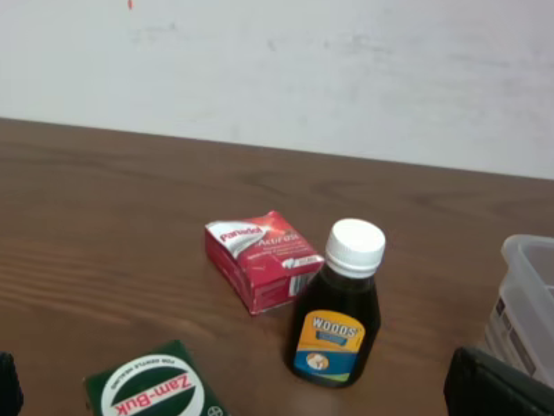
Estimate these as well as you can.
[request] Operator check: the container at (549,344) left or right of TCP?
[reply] right
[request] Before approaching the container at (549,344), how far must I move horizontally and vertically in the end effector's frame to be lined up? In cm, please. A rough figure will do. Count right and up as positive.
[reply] [16, -8]
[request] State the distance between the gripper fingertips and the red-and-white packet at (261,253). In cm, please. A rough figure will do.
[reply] 26
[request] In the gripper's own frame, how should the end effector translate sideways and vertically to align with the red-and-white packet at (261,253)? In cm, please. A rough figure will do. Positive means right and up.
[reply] [3, -11]
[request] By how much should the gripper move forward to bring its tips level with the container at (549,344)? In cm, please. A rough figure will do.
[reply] 9
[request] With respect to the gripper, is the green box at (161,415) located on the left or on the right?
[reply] left
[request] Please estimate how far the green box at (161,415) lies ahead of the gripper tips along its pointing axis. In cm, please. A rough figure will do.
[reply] 10
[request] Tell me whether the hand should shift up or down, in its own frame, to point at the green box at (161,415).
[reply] down
